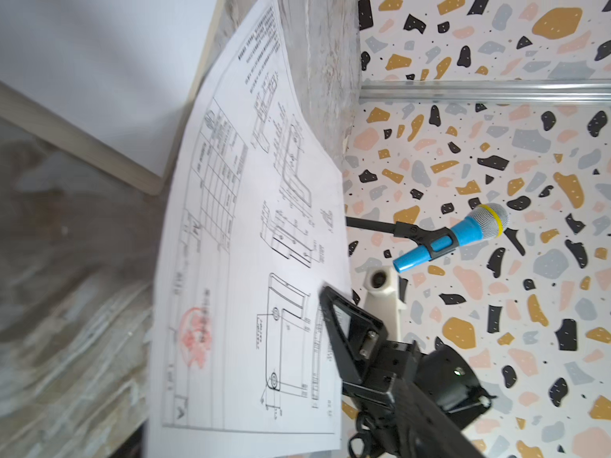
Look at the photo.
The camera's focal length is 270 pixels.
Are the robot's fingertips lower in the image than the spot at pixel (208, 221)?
yes
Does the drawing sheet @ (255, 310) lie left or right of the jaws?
left
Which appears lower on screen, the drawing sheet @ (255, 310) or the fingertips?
the fingertips
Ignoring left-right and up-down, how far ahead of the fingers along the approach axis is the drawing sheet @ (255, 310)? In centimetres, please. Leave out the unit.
7.0
